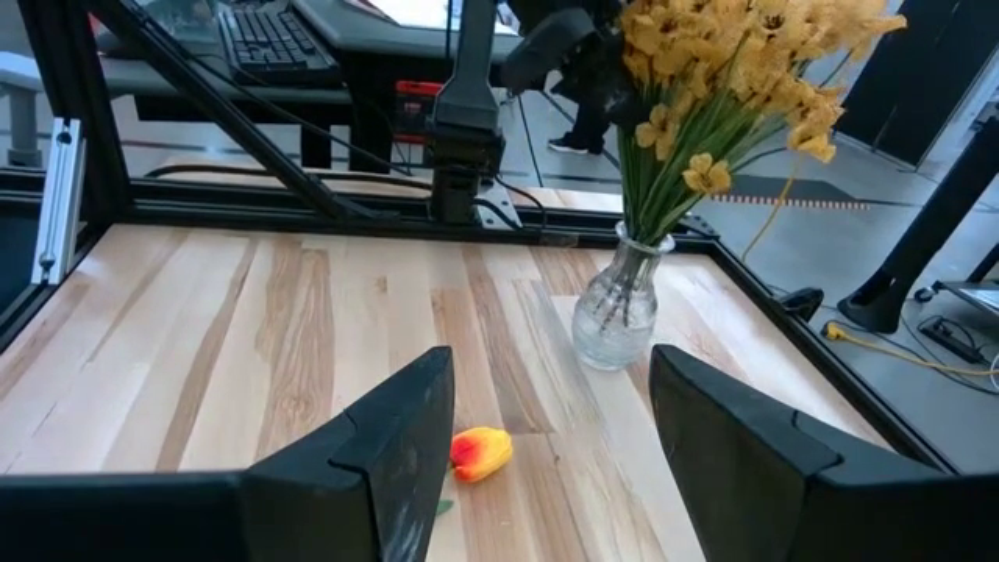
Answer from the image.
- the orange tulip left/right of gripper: Left
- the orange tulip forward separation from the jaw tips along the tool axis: 187 millimeters
